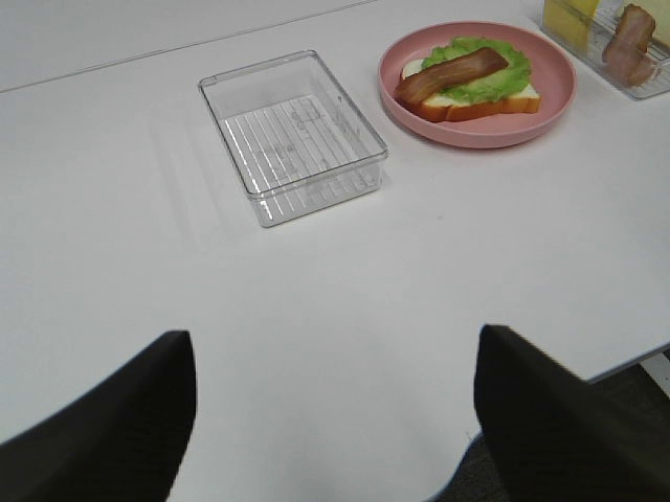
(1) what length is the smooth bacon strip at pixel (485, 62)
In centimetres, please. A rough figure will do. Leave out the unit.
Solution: 12
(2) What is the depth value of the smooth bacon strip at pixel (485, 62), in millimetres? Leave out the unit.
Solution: 563
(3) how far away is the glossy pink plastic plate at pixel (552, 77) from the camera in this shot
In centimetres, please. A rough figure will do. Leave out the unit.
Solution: 57
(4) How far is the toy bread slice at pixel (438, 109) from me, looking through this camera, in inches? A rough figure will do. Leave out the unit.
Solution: 21
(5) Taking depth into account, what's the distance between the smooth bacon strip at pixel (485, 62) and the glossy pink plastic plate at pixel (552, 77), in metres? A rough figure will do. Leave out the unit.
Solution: 0.08
